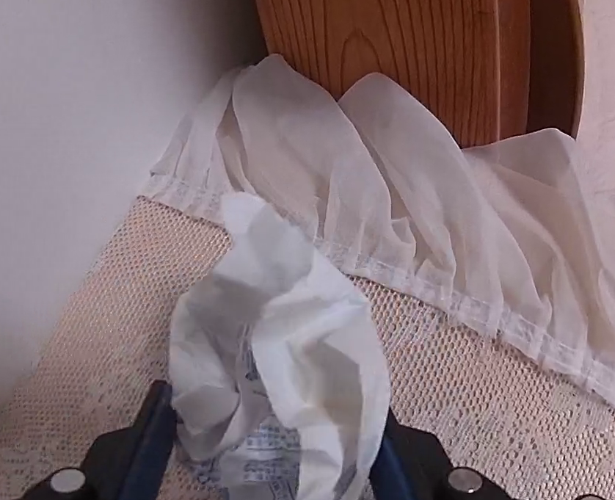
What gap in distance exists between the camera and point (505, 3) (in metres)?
0.132

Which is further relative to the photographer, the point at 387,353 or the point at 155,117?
the point at 155,117

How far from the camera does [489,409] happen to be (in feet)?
0.414

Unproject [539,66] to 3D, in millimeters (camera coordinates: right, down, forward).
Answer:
(157, -124, 257)

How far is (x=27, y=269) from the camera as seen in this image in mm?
139

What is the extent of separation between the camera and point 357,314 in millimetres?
102

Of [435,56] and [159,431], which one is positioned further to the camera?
[435,56]

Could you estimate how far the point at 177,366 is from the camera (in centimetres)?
10.6

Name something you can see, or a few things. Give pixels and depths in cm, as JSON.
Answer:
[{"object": "crumpled paper", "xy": [279, 399], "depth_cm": 8.9}]

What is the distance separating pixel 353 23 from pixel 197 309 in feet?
0.368

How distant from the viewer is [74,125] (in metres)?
0.139

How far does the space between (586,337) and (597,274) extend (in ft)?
0.070

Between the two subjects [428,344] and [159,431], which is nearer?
[159,431]

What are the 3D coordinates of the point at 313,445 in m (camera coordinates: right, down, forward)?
(0.002, 0.040, 0.087)

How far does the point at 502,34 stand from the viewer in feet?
0.447

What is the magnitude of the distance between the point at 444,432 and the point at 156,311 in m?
0.104

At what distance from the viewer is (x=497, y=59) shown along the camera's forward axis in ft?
0.454

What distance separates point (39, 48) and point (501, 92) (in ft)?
0.526
